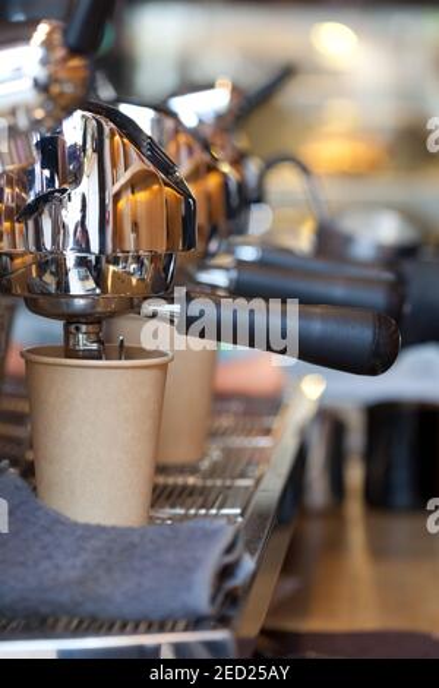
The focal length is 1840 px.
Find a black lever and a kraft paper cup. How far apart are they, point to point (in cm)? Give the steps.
Black lever: at (312, 333), depth ≈ 96.9 cm
Kraft paper cup: at (95, 431), depth ≈ 98.3 cm
Gap in the image plane ≈ 12.6 cm
Depth gap = 98.3 - 96.9 = 1.4 cm
Distance = √(gap in the image plane² + depth gap²) = √(12.6² + 1.4²) = 12.7 cm
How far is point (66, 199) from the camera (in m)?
0.934
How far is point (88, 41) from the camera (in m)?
1.115
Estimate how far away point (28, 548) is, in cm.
91.8
